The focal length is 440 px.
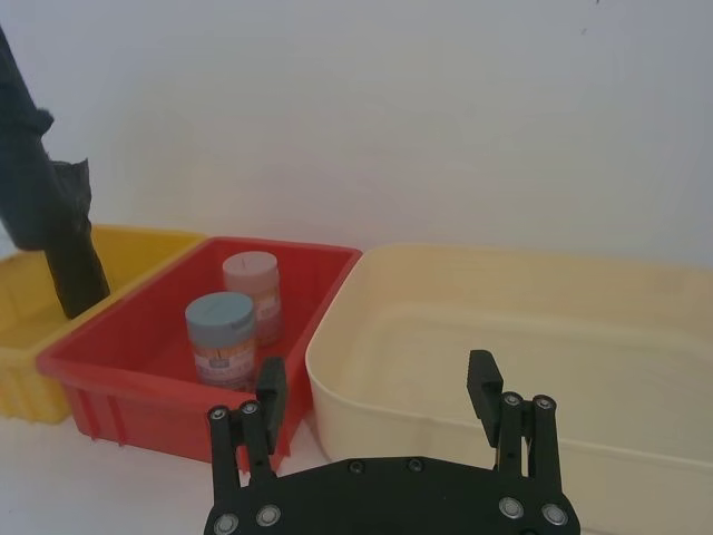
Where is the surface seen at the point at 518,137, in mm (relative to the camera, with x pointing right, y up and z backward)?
(155, 123, -411)

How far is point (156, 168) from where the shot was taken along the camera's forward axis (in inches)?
21.19

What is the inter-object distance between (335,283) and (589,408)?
224 millimetres

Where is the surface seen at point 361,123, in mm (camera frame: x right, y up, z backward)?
(8, 147, -445)

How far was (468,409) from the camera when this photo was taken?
0.341m

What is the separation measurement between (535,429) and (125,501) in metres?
0.265

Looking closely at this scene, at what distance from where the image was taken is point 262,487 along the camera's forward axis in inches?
4.20

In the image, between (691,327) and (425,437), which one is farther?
(691,327)

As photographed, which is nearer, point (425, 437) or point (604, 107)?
point (425, 437)

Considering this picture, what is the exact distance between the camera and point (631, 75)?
36.0 cm

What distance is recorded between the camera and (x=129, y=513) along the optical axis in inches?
10.64

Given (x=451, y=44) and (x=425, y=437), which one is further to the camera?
(x=451, y=44)

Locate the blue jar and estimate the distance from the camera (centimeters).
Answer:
[221,340], 30.1 centimeters

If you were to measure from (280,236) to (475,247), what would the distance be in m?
0.234

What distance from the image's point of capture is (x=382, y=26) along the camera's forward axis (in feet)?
1.296

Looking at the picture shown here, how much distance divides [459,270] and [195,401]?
282 millimetres

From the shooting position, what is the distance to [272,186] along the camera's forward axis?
1.668ft

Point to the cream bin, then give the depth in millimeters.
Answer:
[535, 323], 433 millimeters

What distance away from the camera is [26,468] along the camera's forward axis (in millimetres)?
300
